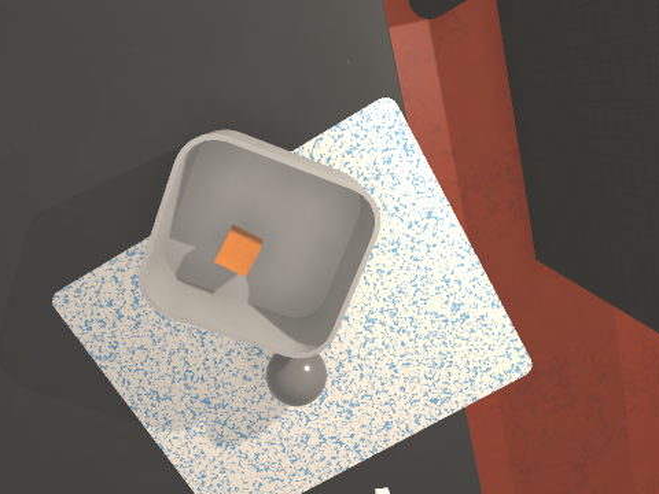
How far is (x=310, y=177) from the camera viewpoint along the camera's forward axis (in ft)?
1.599

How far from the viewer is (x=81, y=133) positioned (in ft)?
1.528

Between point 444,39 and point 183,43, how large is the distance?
0.785 meters

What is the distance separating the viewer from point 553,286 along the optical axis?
4.146 ft

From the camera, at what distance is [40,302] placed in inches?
19.65

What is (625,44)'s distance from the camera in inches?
29.45

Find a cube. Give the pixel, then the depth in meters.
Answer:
(239,250), 0.467 meters

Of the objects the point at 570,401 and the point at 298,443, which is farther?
the point at 570,401

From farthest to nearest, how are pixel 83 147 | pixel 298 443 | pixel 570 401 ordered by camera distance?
pixel 570 401 > pixel 298 443 > pixel 83 147

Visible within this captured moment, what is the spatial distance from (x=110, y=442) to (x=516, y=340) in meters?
0.416

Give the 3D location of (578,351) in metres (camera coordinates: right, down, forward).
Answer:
(0.580, 0.245, 1.310)

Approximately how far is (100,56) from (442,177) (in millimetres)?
848

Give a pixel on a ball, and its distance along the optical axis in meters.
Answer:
(295, 379), 0.477 meters

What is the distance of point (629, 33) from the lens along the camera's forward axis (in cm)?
73.4

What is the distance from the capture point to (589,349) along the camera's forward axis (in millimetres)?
1310

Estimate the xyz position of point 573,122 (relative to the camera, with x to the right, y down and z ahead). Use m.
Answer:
(0.404, -0.207, 0.933)

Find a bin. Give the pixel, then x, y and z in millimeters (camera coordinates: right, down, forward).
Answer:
(293, 232), at (-34, -13, 498)

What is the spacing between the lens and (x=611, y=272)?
93.5 centimetres

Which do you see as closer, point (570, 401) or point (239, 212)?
point (239, 212)

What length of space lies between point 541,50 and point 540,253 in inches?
17.20
